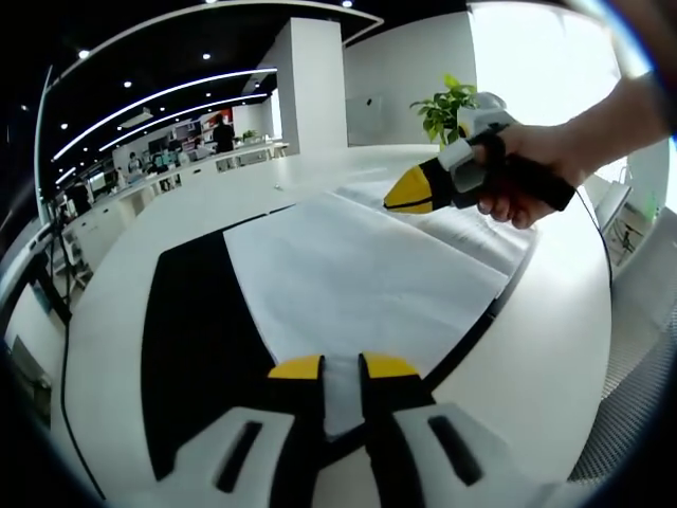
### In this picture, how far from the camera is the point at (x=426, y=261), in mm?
Somewhere near 187 mm.

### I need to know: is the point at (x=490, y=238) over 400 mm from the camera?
no

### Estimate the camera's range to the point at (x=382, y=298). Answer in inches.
Estimated at 6.3 in.

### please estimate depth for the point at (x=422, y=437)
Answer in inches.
The camera is 1.8 in from the point at (x=422, y=437).

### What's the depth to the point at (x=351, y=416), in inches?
That's 3.6 in.

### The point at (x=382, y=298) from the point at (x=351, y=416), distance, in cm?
Roughly 8.8 cm in a straight line.

